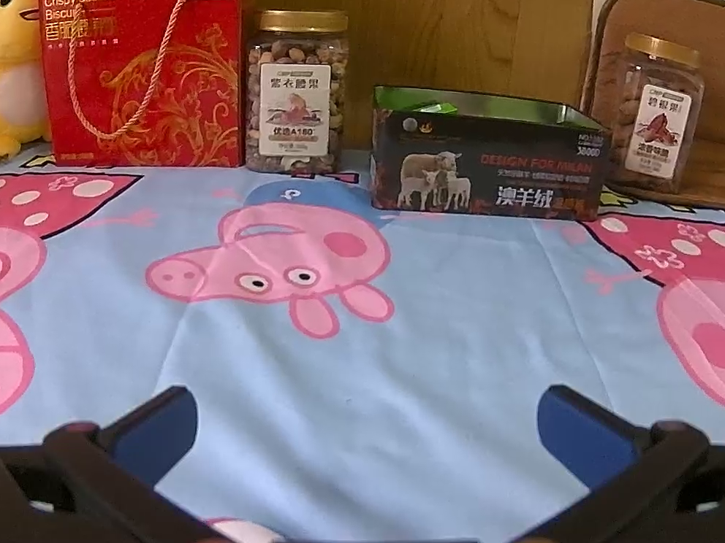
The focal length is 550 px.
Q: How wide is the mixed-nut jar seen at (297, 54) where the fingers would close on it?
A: 8.8 centimeters
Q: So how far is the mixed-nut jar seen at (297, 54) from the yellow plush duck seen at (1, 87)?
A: 32.1 centimeters
